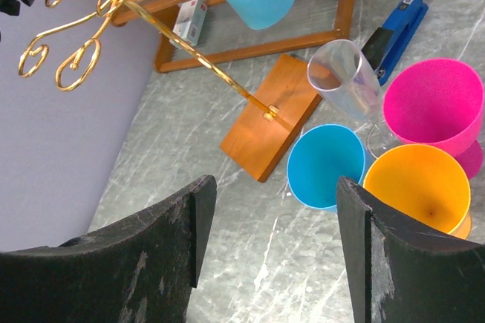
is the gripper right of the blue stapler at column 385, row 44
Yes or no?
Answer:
No.
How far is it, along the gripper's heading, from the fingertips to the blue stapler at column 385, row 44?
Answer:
315 millimeters.
